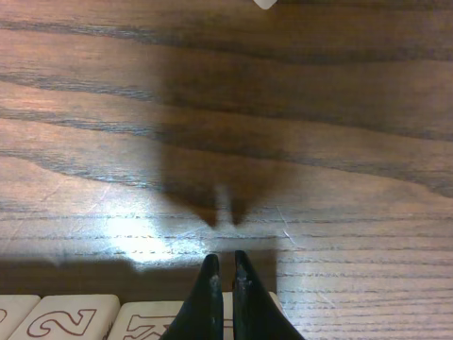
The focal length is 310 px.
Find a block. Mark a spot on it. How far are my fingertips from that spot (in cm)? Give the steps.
Where the fingertips would meet: at (218, 281), depth ≈ 9.5 cm
Block: at (69, 316), depth ≈ 10.5 cm
Forward = object depth - fingertip depth = 10.5 - 9.5 = 1.0 cm
Right of the fingertips ≈ -5.1 cm
Down from the fingertips ≈ 1.6 cm
Straight-line distance = √(forward² + right² + down²) = √(1.0² + (-5.1)² + 1.6²) = 5.4 cm
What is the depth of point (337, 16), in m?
0.093
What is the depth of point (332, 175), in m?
0.105
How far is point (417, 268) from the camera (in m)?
0.114
